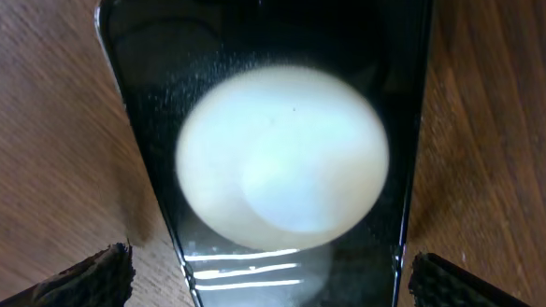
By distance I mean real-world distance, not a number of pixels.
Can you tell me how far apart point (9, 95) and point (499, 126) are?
15.1 centimetres

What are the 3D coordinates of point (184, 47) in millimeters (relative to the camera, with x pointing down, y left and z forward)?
(-28, 23, 80)

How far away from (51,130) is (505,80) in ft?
0.46

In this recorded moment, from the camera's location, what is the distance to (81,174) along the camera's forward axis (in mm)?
102

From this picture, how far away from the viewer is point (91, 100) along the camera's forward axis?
3.61 inches

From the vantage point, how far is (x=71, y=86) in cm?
9.0

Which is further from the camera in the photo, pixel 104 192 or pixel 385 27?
pixel 104 192

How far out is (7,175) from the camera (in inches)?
4.00

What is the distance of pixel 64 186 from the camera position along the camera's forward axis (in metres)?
0.10

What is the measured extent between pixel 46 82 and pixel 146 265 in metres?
0.07

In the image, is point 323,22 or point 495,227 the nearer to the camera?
point 323,22

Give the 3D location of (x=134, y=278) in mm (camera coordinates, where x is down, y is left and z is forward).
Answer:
(51, 56, 122)

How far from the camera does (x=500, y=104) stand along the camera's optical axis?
9.3 centimetres

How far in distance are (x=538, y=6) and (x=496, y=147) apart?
4.2 cm

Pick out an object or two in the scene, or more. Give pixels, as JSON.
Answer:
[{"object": "phone", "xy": [287, 103]}]

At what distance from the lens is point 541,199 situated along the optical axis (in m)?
0.11

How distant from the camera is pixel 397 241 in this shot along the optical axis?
11.0cm

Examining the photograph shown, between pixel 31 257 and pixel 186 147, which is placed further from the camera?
pixel 31 257
